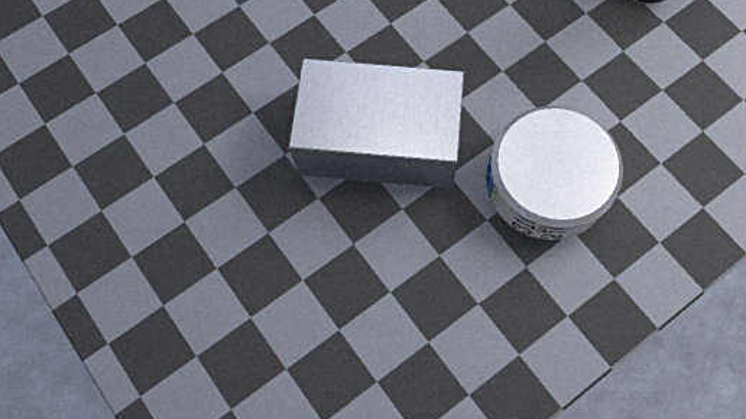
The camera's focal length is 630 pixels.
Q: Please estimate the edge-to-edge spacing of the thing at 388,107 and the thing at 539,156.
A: 22 millimeters.
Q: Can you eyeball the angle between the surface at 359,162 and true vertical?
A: 0 degrees.
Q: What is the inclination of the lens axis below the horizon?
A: 71 degrees.
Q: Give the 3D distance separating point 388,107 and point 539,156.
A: 102 millimeters.
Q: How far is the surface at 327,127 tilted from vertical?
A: 90 degrees.
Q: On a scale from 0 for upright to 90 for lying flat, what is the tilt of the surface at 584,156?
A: 90 degrees.
